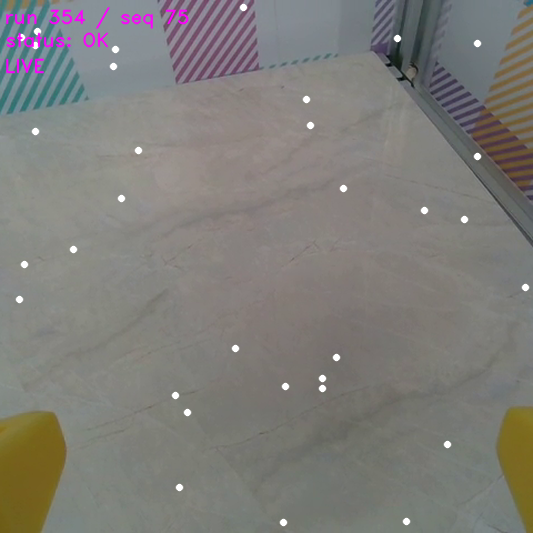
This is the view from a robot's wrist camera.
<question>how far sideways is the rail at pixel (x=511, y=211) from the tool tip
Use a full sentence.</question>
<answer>Lining my fingers up with the rail at pixel (x=511, y=211) takes a sideways move of 17.9 cm to the right.</answer>
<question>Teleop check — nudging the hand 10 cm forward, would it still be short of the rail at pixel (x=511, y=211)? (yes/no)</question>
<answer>Yes.</answer>
